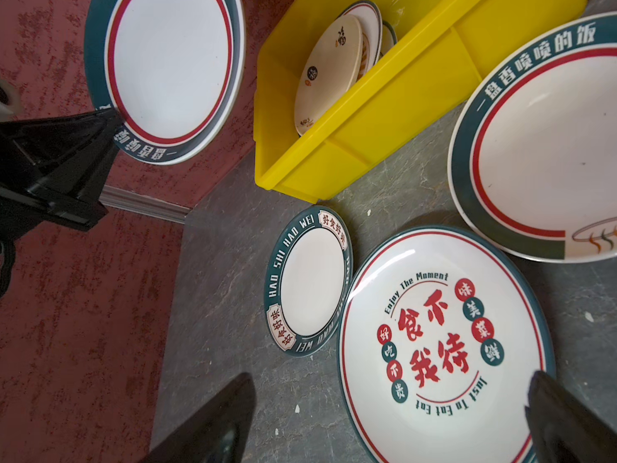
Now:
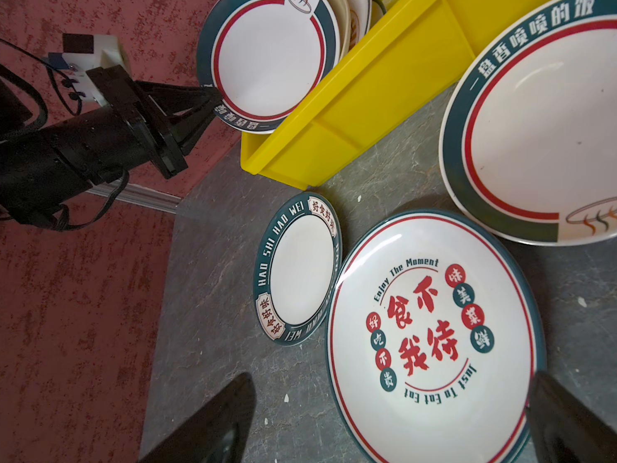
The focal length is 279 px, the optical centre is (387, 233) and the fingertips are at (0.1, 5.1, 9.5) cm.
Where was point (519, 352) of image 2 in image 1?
[528, 365]
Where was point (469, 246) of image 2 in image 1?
[478, 261]
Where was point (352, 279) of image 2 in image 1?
[363, 292]
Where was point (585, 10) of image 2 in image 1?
[587, 38]
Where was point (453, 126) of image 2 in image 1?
[461, 145]
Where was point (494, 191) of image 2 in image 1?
[502, 208]
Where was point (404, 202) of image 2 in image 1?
[413, 217]
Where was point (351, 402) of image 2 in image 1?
[362, 413]
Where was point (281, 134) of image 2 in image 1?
[295, 151]
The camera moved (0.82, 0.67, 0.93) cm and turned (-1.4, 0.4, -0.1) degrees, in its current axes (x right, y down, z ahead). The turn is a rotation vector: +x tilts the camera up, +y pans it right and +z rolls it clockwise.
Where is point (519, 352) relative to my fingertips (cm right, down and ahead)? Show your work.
In image 1: (528, 365)
Lens distortion: small
Without the rotation = (528, 365) rotated by (1.4, -0.4, 0.1) degrees = (524, 357)
Shift in x = 524 − 519 = 5 px, too small to triangulate
Estimated depth ≈ 18.2 cm
Right of the camera ≈ 8.6 cm
Down from the camera ≈ 7.2 cm
From the fingertips = (right, down, depth) − fingertips = (8.6, 7.2, 18.2) − (0.1, 5.1, 9.5) = (8.5, 2.1, 8.7) cm
Between the fingers? no
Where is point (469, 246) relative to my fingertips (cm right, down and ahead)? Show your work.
In image 1: (478, 261)
Lens distortion: small
Without the rotation = (478, 261) rotated by (1.4, -0.4, 0.1) degrees = (476, 254)
Shift in y = 254 − 246 = 8 px, too small to triangulate
Estimated depth ≈ 21.5 cm
Right of the camera = (x − centre x) × depth / focal length = (469 − 387) × 21.5 / 279 = 6.3 cm
Down from the camera = (y − centre y) × depth / focal length = (246 − 233) × 21.5 / 279 = 1.0 cm
From the fingertips = (right, down, depth) − fingertips = (6.3, 1.0, 21.5) − (0.1, 5.1, 9.5) = (6.2, -4.1, 12.0) cm
Between the fingers? no
